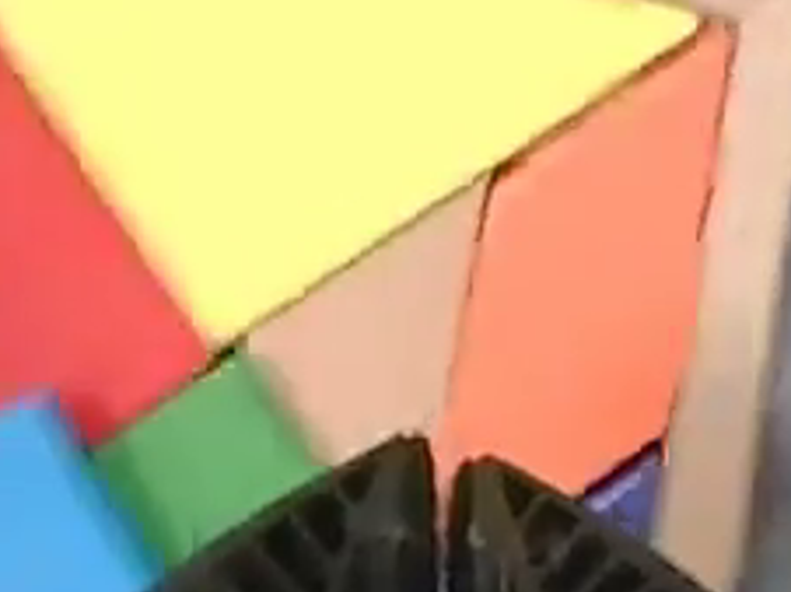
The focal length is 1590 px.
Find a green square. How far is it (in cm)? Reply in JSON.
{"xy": [215, 453], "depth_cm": 18.0}
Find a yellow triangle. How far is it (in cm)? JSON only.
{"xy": [267, 92], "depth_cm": 18.4}
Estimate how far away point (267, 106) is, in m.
0.18
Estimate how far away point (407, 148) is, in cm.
18.5
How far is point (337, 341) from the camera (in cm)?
18.3
